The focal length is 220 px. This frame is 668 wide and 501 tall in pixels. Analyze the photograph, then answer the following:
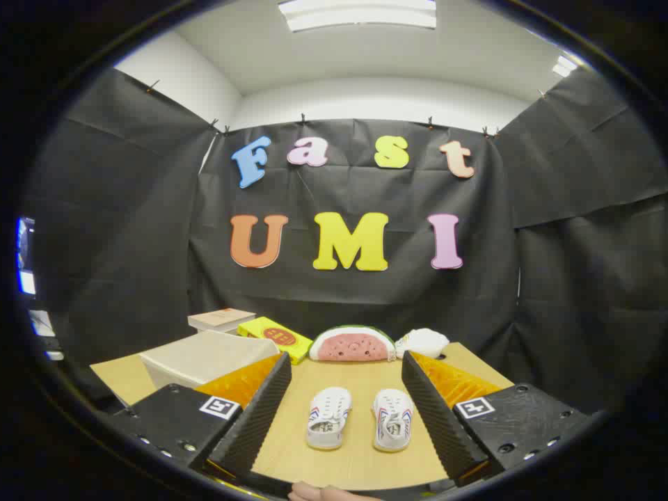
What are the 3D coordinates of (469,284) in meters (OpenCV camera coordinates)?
(0.661, 0.193, 0.945)

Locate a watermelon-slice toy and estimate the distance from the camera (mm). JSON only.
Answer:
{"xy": [351, 345], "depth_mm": 675}

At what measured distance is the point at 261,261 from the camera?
1.121 m

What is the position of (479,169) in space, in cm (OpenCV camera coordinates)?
(82.8, -55.2, 101.3)

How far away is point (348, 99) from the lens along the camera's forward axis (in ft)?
4.220

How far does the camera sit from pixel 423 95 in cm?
119.9

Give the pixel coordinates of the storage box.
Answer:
[204, 358]

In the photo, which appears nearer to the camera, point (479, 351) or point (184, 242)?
point (479, 351)

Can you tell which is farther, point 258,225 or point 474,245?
point 258,225

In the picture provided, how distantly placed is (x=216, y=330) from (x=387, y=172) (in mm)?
1158

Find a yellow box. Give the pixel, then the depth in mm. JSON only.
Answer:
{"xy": [277, 337], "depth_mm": 718}

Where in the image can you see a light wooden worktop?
[348, 456]

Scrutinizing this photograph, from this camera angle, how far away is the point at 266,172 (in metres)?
1.226

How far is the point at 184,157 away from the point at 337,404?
1.694 metres

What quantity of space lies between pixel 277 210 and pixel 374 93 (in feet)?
4.172

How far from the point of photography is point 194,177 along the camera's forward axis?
4.075ft

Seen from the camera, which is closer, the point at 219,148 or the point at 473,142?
the point at 473,142

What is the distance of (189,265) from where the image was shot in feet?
3.826

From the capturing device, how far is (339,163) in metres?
1.163

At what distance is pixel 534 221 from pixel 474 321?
68.1 cm

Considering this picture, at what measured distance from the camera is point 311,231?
1.118 meters
